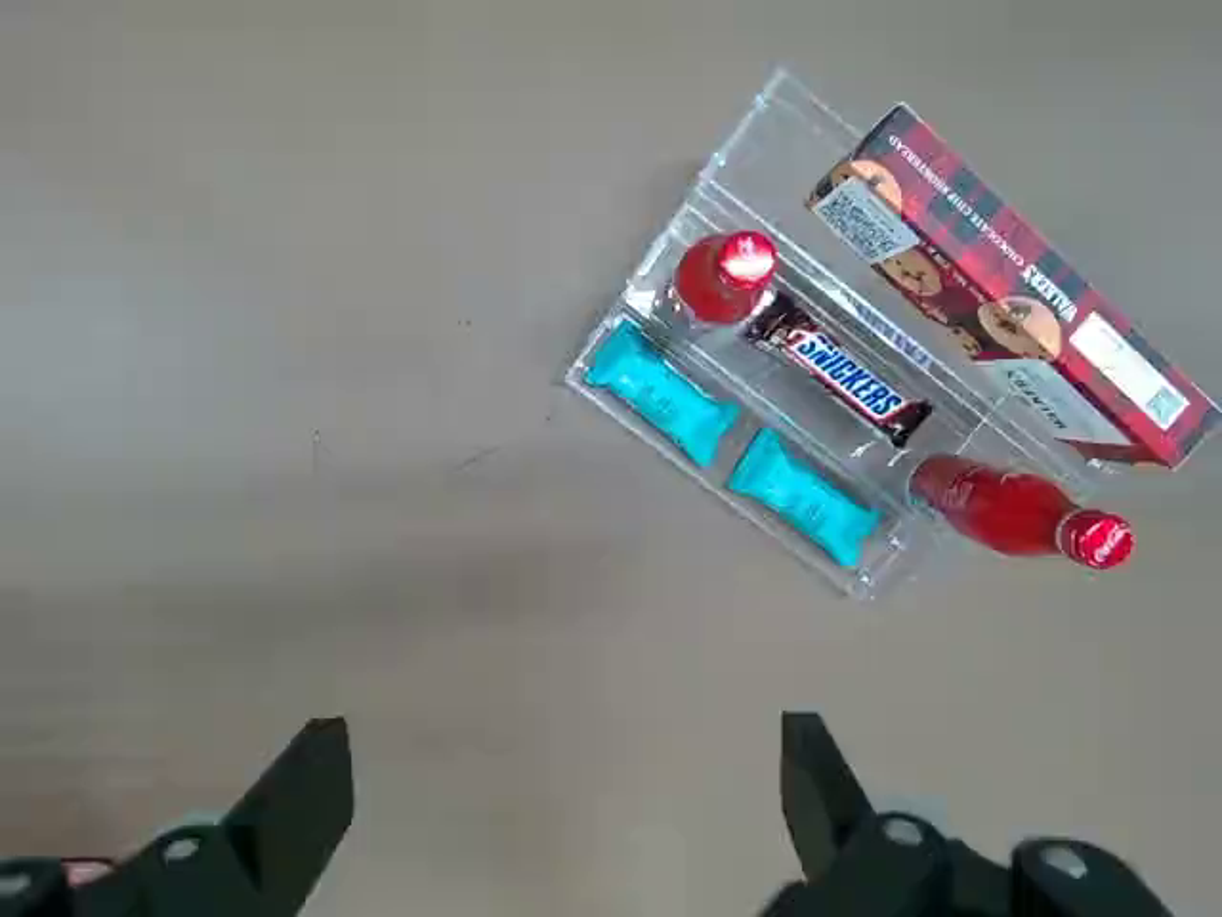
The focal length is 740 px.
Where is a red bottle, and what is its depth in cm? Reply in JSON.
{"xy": [1007, 511], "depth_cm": 42.9}
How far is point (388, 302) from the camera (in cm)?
60.2
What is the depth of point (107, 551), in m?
0.62
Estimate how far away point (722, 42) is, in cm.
58.6
